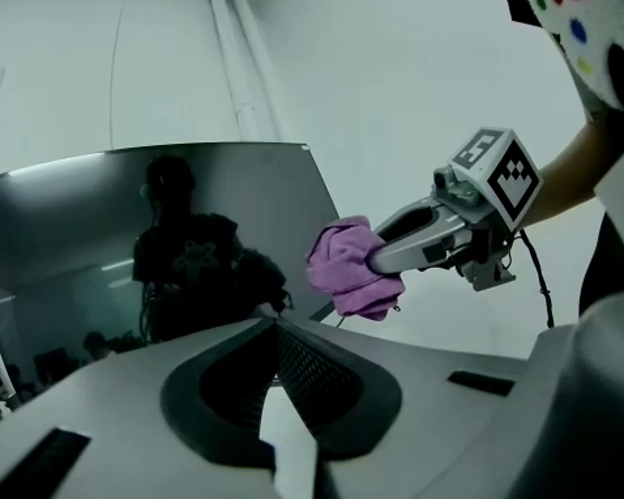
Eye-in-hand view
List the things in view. Screen, purple cloth, grippers, marker cube, person's arm, cable, wall
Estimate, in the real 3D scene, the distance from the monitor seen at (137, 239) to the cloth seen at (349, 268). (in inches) 10 inches.
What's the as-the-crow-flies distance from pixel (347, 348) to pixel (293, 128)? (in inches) 41 inches.
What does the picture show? A hand-held gripper with a patterned marker cube holds a purple cloth beside a dark, glossy screen that reflects a person.
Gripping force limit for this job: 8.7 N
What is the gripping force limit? 8.7 N
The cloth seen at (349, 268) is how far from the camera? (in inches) 8 inches.
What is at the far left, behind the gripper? A dark, glossy screen
